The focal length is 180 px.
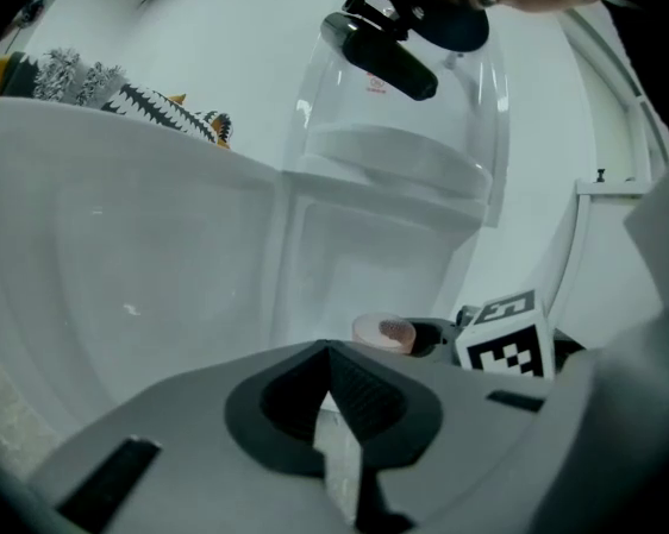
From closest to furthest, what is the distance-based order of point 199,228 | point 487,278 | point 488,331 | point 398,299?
point 488,331 < point 199,228 < point 398,299 < point 487,278

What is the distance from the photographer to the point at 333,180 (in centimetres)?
19.9

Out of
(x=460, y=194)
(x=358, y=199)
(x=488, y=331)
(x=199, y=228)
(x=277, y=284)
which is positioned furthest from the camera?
(x=277, y=284)

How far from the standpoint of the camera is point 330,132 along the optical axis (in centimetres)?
16.8

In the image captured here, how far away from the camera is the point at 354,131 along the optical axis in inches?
6.21

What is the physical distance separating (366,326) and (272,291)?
0.491ft

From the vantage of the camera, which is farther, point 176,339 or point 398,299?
point 398,299

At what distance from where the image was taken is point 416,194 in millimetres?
188

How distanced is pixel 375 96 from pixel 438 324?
0.318 meters

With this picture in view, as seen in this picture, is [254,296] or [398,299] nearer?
[254,296]

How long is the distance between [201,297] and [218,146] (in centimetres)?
15.6

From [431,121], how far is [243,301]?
1.191ft

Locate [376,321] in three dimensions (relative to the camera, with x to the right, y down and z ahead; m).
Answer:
(0.059, 0.077, 0.243)

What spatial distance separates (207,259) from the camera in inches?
6.50

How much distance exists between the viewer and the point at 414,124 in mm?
190

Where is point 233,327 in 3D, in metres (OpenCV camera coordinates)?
(-0.141, 0.088, 0.229)

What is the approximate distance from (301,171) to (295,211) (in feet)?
0.214

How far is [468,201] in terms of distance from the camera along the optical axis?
7.21 inches

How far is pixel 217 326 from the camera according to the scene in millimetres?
203

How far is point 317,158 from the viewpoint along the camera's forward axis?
0.614ft

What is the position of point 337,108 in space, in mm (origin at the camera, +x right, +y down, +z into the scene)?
(5, -215, 192)

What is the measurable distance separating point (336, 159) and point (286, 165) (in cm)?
6.3

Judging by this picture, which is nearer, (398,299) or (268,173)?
(268,173)
